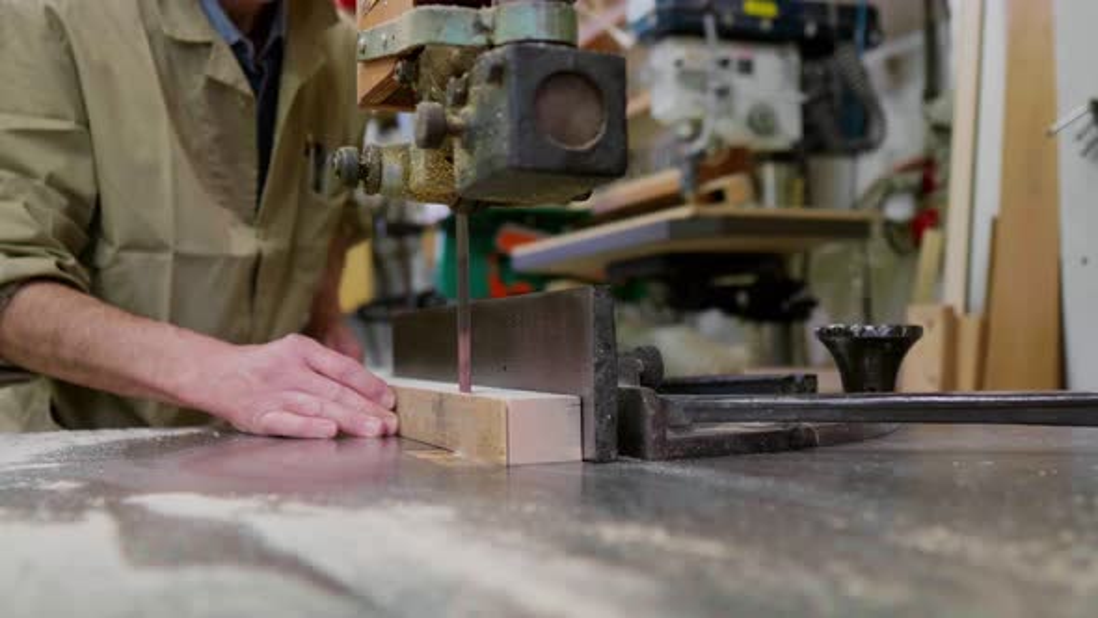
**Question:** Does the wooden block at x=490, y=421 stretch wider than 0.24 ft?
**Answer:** no

